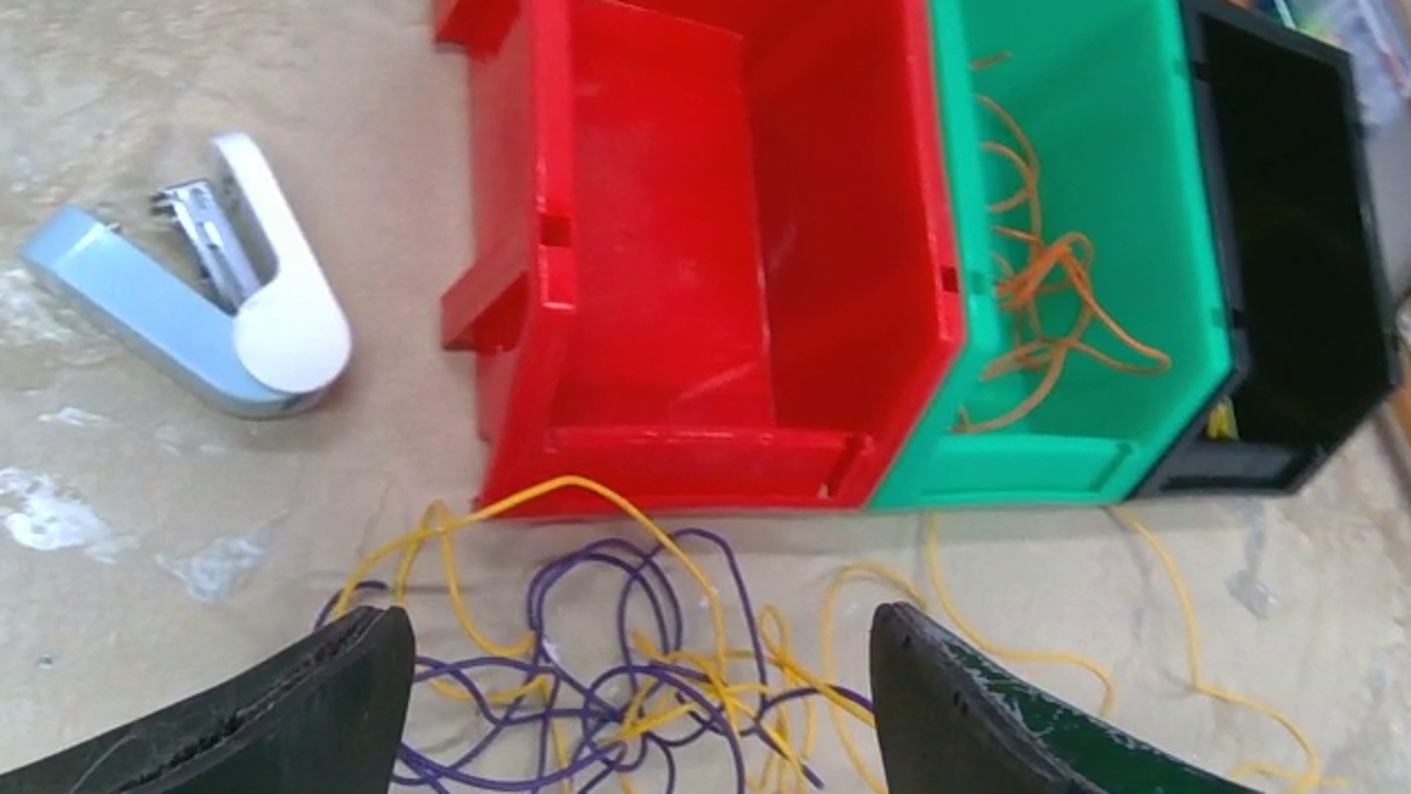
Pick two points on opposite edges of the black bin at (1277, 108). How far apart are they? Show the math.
True size ≈ 18.4 cm
Edges: (1262, 494), (1303, 34)
Size in pixels = sqrt((1303 - 1262)^2 + (494 - 34)^2) = 462 px
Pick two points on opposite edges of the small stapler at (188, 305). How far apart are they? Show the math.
True size ≈ 4.5 cm
Edges: (121, 339), (308, 246)
Size in pixels = sqrt((308 - 121)^2 + (339 - 246)^2) = 209 px
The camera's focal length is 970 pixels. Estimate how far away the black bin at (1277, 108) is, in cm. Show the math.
Distance from the camera = focal length * true size / size in pixels = 970 * 18.4 / 462 = 38.6 cm
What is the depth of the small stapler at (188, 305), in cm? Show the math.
Distance from the camera = focal length * true size / size in pixels = 970 * 4.5 / 209 = 20.9 cm
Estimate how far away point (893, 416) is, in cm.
27.0
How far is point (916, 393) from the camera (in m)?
0.27
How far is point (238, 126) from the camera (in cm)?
24.8
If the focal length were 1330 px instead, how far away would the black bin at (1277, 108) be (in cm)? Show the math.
Distance from the camera = focal length * true size / size in pixels = 1330 * 18.4 / 462 = 53.0 cm
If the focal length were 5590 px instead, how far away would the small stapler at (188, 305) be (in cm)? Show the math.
Distance from the camera = focal length * true size / size in pixels = 5590 * 4.5 / 209 = 120.4 cm
